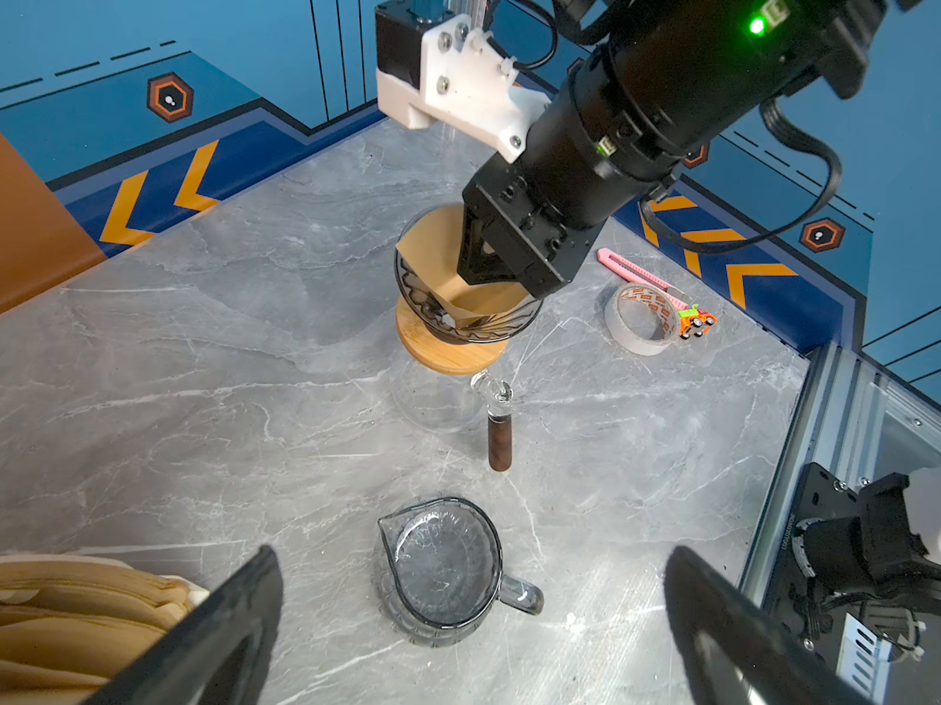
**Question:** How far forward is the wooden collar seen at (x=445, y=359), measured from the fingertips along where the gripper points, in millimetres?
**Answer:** 211 mm.

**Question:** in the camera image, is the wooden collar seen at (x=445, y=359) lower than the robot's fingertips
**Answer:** No.

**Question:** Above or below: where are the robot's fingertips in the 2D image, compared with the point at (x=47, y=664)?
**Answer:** Above.

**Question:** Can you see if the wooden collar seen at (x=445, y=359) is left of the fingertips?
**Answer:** Yes

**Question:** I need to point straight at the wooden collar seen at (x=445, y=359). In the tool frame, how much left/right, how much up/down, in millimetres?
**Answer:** Left: 20 mm / down: 61 mm.

